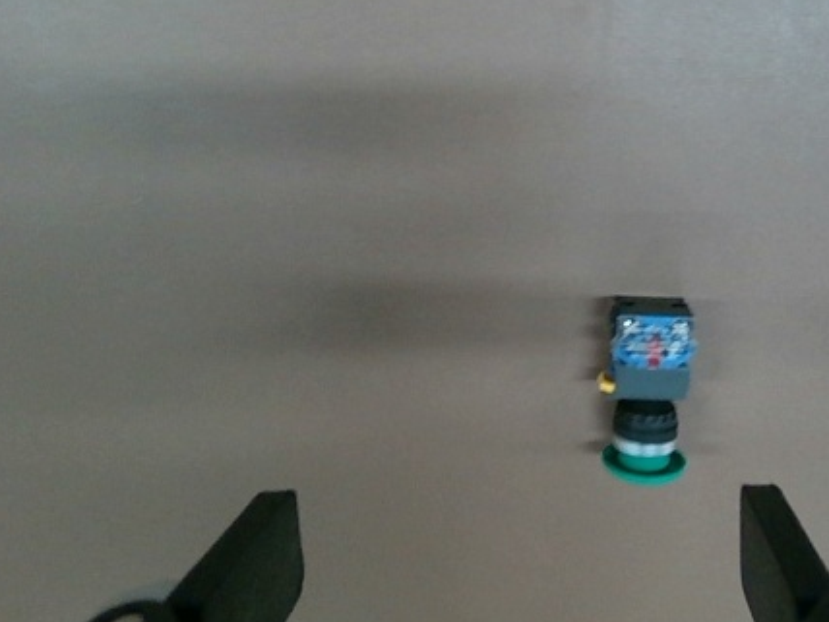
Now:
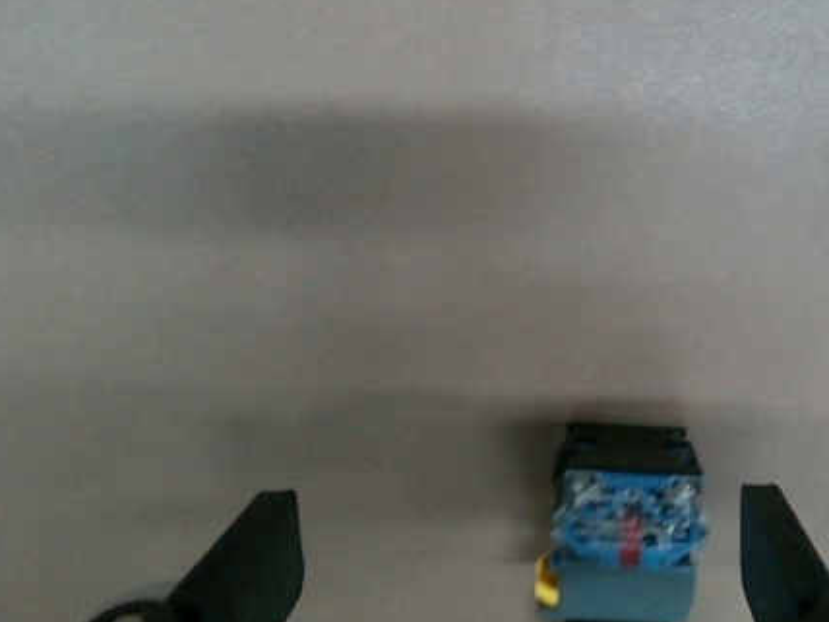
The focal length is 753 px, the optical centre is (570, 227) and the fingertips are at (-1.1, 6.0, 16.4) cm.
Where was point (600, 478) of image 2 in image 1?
[637, 319]
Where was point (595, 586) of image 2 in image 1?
[634, 379]
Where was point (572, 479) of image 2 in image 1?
[622, 320]
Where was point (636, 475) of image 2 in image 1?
[657, 316]
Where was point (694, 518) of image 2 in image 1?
[688, 341]
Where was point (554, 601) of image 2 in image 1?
[612, 390]
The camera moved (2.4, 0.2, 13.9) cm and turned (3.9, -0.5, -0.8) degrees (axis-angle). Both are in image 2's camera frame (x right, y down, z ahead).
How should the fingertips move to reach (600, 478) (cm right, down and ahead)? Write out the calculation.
Same point in image 1: (637, 319)
Lens distortion: small
With the camera's turn undone = (637, 319) rotated by (-3.9, 0.5, 0.8) degrees = (643, 373)
Disparity in y = 373 - 478 = -105 px
Pixels from centre = 373 - 227 = 146 px
Depth = (focal length · move down - pixels from centre · move ahead) / disparity = (753 · 0.2 - 146 · 13.9) / (-105) = (150.6 - 2029.4) / (-105) = -1878.8 / (-105) = 17.9 cm
Right of the camera = (x - centre x) · depth / focal length = (600 - 570) · 17.9 / 753 = 0.7 cm
Down from the camera = (y - centre y) · depth / focal length = (478 - 227) · 17.9 / 753 = 6.0 cm
From the fingertips = (right, down, depth) - fingertips = (0.7, 6.0, 17.9) - (-1.1, 6.0, 16.4) = (1.8, 0.0, 1.5) cm
Between the fingers? maybe
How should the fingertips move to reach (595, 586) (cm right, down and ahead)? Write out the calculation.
Same point in image 1: (634, 379)
Lens distortion: small
With the camera's turn undone = (634, 379) rotated by (-3.9, 0.5, 0.8) degrees = (639, 434)
Disparity in y = 434 - 586 = -152 px
Pixels from centre = 434 - 227 = 207 px
Depth = (focal length · move down - pixels from centre · move ahead) / disparity = (753 · 0.2 - 207 · 13.9) / (-152) = (150.6 - 2877.3) / (-152) = -2726.7 / (-152) = 17.9 cm
Right of the camera = (x - centre x) · depth / focal length = (595 - 570) · 17.9 / 753 = 0.6 cm
Down from the camera = (y - centre y) · depth / focal length = (586 - 227) · 17.9 / 753 = 8.5 cm
From the fingertips = (right, down, depth) - fingertips = (0.6, 8.5, 17.9) - (-1.1, 6.0, 16.4) = (1.7, 2.5, 1.5) cm
Between the fingers? no
